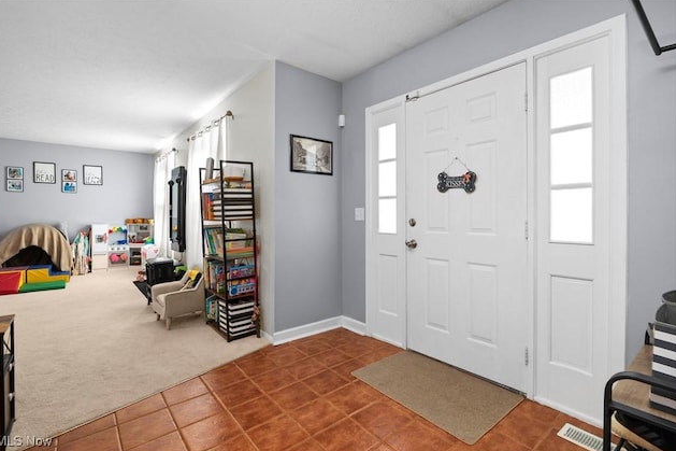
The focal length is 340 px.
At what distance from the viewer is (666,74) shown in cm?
167

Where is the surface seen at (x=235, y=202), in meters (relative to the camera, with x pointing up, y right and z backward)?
(0.22, -1.01, -3.31)

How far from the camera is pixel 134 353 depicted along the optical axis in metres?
2.94

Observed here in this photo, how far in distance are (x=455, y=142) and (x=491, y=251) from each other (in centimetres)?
85

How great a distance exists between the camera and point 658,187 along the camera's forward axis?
1.69 meters

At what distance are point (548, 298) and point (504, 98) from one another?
134 cm

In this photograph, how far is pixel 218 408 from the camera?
2098 mm

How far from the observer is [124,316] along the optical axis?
4.01 metres

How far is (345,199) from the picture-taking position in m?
3.59

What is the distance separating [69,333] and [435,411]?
365 cm

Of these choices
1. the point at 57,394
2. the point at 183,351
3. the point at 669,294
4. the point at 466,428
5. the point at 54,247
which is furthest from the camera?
the point at 54,247

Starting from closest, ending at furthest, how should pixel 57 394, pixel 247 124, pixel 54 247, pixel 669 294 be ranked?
pixel 669 294 → pixel 57 394 → pixel 247 124 → pixel 54 247

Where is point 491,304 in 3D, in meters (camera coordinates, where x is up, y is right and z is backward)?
(-0.55, 1.08, -2.38)

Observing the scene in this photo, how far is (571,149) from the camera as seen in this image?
6.55 feet

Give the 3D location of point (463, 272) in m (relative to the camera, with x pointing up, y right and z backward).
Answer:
(-0.35, 0.94, -2.54)

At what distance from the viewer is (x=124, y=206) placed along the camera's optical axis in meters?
7.69

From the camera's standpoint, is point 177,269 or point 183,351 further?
point 177,269

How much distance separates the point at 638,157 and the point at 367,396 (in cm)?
207

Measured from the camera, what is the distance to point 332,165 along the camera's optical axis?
3.58m

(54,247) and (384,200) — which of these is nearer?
(384,200)

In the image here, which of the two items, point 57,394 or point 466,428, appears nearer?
point 466,428

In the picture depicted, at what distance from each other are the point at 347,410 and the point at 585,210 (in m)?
1.84

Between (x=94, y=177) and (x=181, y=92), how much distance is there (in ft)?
15.6
